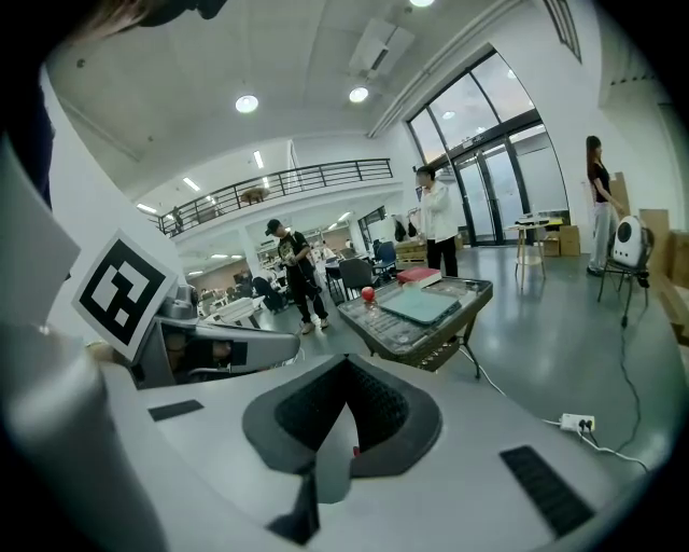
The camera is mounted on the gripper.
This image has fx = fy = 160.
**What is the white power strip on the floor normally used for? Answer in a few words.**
Plugging in electrical devices

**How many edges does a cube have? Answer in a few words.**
Twelve edges

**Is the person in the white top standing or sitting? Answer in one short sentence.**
The person is standing.

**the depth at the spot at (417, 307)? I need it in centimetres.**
66

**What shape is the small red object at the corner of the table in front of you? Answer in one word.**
Round

